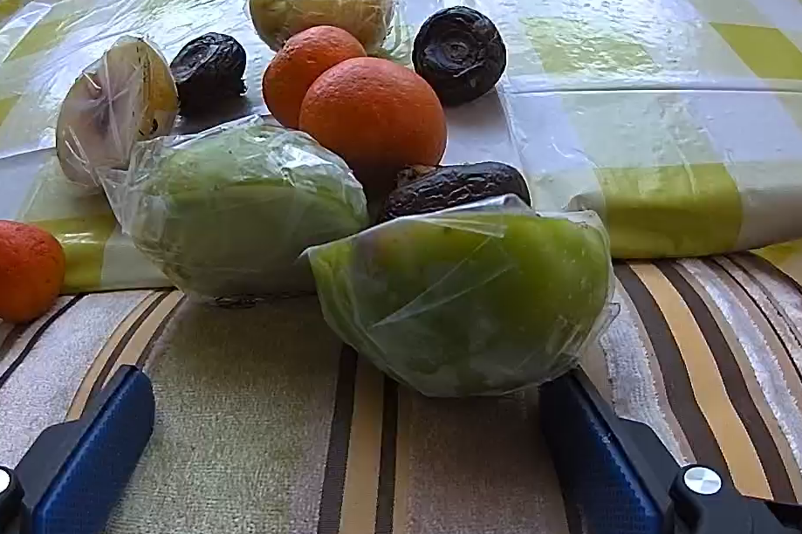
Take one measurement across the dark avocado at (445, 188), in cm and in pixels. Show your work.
Real span ~ 3.7 cm
Edges: (388, 195), (523, 179)
Span in pixels = sqrt((523 - 388)**2 + (195 - 179)**2) = 136 px
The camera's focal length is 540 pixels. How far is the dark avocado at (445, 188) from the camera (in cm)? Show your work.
Depth = focal length * real span / span in pixels = 540 * 3.7 / 136 = 14.7 cm
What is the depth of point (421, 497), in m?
0.089
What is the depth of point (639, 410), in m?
0.102
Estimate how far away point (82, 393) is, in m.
0.116
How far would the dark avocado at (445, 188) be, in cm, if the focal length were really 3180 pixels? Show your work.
Depth = focal length * real span / span in pixels = 3180 * 3.7 / 136 = 86.5 cm
